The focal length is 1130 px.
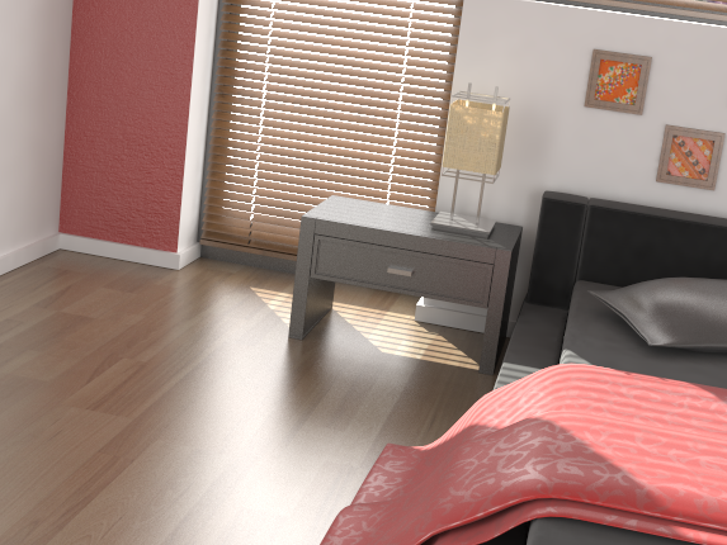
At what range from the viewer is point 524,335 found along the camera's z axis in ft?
11.6

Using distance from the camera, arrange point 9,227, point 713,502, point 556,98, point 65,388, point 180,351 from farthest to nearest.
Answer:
point 9,227
point 556,98
point 180,351
point 65,388
point 713,502

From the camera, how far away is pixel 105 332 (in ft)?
12.0

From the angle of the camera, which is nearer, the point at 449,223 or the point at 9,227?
the point at 449,223

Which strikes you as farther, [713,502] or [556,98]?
[556,98]

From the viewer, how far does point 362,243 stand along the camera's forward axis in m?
3.68

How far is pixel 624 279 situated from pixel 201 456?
1.62 meters

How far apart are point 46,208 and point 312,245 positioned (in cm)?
126

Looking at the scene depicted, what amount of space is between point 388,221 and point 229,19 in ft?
3.78

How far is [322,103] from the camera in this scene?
4.35 m

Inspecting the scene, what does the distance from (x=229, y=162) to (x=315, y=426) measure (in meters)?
1.64

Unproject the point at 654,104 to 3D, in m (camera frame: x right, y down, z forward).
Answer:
(1.00, -0.58, 3.79)

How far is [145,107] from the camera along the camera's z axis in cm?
432

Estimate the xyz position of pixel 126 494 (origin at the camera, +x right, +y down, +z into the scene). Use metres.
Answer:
(-0.55, 0.51, 2.65)

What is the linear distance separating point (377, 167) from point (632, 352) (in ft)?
5.15

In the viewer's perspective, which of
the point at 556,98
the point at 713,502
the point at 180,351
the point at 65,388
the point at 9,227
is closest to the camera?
the point at 713,502

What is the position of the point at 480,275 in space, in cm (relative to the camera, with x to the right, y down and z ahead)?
(38, 1, 362)

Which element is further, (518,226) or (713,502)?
(518,226)

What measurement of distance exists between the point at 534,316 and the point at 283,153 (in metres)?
1.27

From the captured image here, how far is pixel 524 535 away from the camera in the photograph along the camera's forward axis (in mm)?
2278

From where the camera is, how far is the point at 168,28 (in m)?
4.22

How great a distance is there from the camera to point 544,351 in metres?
3.39

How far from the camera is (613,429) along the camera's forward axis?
240 centimetres
